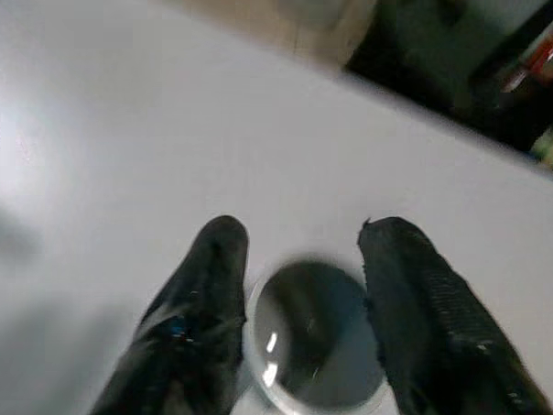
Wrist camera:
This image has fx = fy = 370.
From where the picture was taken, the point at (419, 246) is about 8.0 centimeters away.
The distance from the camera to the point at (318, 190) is 32.9 centimeters.
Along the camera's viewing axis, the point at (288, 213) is 30.6 centimeters out.
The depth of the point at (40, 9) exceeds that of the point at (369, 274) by 21.4 centimeters.
